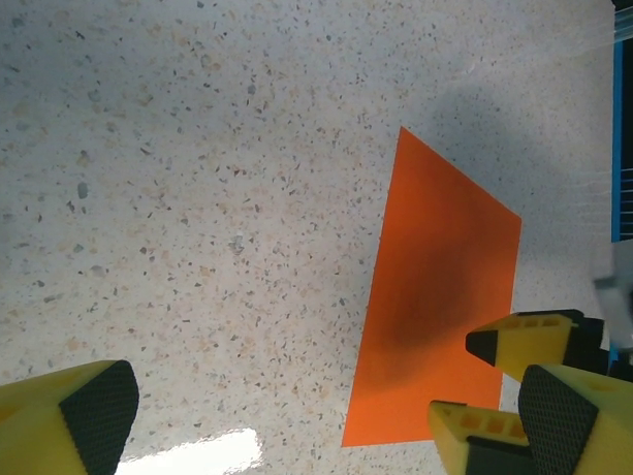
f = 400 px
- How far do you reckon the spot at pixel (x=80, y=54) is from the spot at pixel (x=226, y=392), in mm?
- roughly 143 mm
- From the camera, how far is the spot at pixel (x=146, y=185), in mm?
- Maybe 153 mm.
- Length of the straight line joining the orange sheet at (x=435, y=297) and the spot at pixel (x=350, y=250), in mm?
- About 93 mm apart.
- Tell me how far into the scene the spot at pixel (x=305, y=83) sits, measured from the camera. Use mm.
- 205 mm.
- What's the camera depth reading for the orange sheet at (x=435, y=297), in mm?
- The camera is 283 mm from the orange sheet at (x=435, y=297).
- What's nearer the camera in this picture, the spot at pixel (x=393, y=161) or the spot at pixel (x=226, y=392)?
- Looks like the spot at pixel (x=226, y=392).
